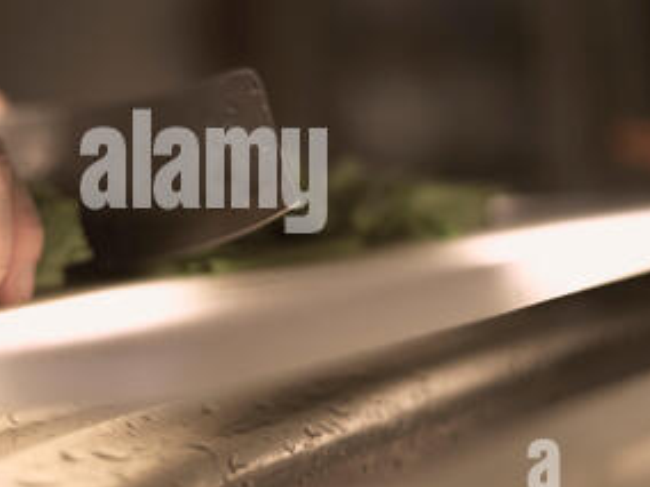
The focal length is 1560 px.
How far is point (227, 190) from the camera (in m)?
0.618
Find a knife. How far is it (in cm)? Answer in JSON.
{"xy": [152, 225], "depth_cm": 64.3}
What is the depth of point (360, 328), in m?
0.514
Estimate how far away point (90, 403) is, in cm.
46.6
